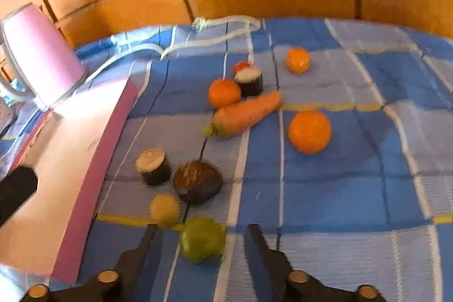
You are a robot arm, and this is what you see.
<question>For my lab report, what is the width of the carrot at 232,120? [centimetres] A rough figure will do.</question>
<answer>3 cm</answer>
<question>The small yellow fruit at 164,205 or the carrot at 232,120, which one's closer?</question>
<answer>the small yellow fruit</answer>
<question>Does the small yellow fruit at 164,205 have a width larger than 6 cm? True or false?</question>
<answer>false</answer>
